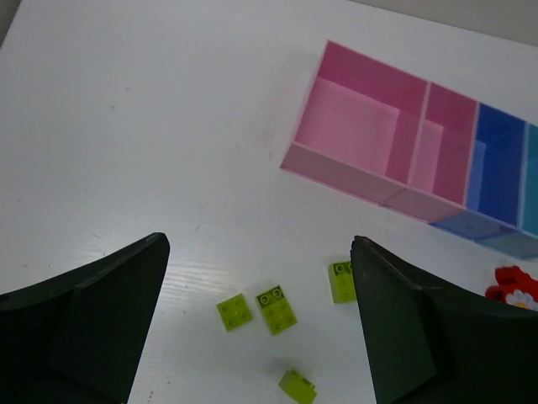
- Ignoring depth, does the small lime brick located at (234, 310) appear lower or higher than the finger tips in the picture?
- Lower
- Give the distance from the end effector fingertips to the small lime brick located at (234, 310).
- About 9.4 in
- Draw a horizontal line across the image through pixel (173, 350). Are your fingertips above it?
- Yes
